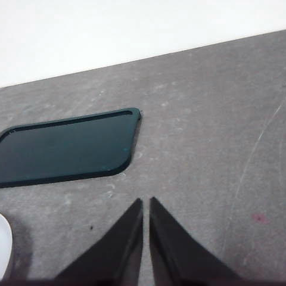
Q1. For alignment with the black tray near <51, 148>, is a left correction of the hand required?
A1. yes

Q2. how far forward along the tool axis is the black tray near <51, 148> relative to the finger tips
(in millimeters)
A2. 279

